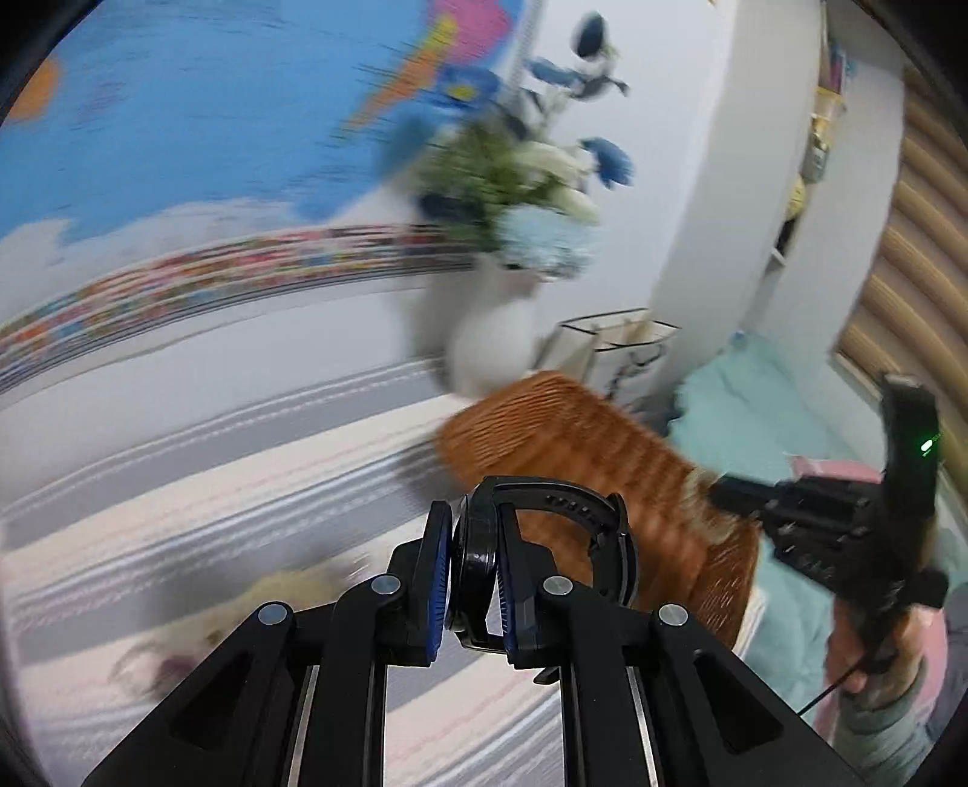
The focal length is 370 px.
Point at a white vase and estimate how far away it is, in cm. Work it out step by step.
Pixel: (492, 342)
Edge pixels: (460, 319), (535, 345)
Apparent size = √((535 - 460)² + (345 - 319)²) = 79 px
True size ≈ 8.1 cm
Distance from the camera = focal length · true size / apparent size = 370 · 8.1 / 79 = 37.9 cm
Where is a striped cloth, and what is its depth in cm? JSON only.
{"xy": [357, 449], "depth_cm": 33.8}
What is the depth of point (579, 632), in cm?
6.2
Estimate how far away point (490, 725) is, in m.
0.181
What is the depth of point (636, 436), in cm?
34.8
